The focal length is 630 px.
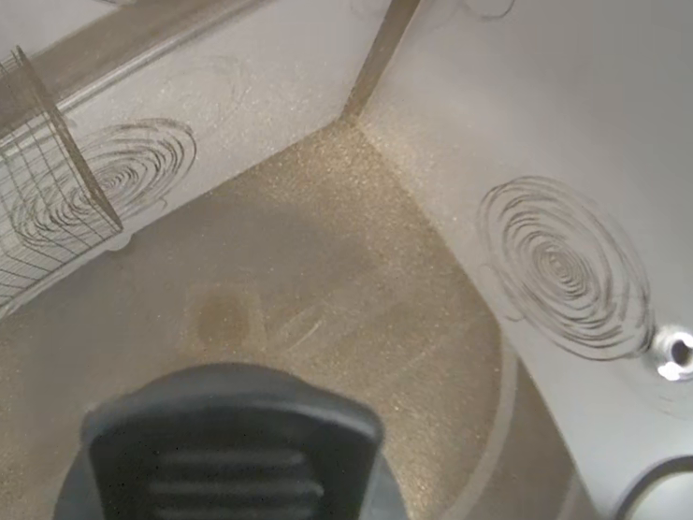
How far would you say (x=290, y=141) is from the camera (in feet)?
0.72

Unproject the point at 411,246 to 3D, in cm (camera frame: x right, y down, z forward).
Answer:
(2.0, -0.5, 23.0)

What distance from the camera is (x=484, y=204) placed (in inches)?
8.81

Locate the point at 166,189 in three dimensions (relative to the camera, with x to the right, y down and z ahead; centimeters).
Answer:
(-6.3, -2.3, 20.9)

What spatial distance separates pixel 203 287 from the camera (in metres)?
0.21

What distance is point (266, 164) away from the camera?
220mm

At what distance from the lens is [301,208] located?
0.22m

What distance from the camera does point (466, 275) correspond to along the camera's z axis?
0.23 metres

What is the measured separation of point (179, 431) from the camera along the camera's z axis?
0.08m

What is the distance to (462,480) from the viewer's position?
23.2cm

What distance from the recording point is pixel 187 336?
213 millimetres

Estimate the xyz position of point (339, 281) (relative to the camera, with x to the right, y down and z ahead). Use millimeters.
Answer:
(-5, 7, 225)
